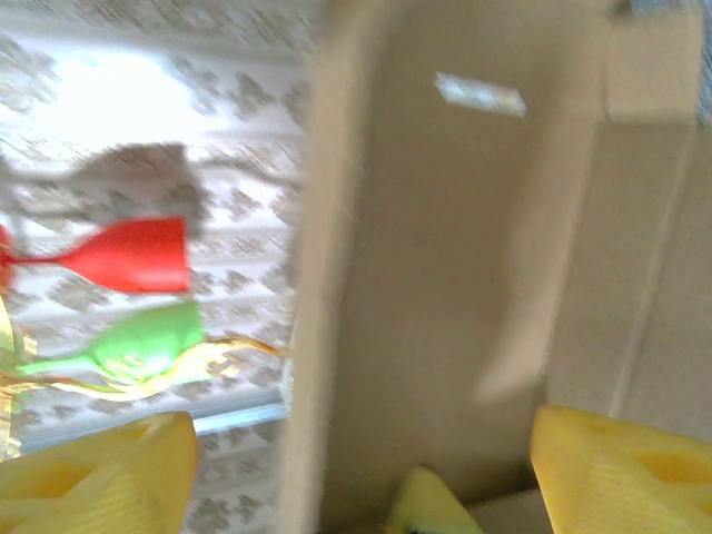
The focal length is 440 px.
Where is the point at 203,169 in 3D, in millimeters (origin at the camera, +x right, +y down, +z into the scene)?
(-178, -111, 494)

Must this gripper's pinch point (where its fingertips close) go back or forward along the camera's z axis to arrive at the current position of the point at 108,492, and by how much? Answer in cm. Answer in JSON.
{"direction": "back", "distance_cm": 3.0}

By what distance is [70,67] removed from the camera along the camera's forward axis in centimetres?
37.9

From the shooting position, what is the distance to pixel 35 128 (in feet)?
1.33

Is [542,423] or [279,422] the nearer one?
[542,423]

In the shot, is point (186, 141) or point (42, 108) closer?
point (42, 108)

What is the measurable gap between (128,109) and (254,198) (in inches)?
6.72

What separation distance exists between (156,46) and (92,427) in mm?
692

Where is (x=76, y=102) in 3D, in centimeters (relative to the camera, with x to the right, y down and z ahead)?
(-26.5, -15.3, 40.1)

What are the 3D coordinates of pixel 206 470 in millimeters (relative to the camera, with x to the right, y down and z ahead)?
(-284, 377, 799)

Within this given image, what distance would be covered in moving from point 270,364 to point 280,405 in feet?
0.40

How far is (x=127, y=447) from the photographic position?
2.93 inches

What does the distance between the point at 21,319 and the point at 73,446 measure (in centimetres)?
62.2

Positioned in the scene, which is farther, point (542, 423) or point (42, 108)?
point (42, 108)

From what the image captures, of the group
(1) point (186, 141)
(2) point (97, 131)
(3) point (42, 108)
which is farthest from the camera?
(1) point (186, 141)

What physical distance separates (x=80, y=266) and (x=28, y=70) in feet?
0.57

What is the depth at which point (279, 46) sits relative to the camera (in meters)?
0.42

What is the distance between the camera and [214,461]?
2.669 ft

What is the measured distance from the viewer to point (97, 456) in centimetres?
7.2

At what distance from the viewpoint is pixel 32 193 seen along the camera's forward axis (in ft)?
1.47

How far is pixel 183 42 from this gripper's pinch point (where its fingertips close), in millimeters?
419

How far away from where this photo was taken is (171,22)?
0.38 meters

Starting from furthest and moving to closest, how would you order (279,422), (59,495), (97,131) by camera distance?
(279,422)
(97,131)
(59,495)

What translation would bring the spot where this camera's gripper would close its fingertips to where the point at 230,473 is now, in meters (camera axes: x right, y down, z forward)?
(-0.241, 0.350, 0.711)

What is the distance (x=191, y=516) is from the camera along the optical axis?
741 mm

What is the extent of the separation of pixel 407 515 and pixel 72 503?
0.16m

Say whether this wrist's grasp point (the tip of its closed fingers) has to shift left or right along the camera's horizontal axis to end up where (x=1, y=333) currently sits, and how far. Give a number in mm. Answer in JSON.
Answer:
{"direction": "left", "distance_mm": 307}
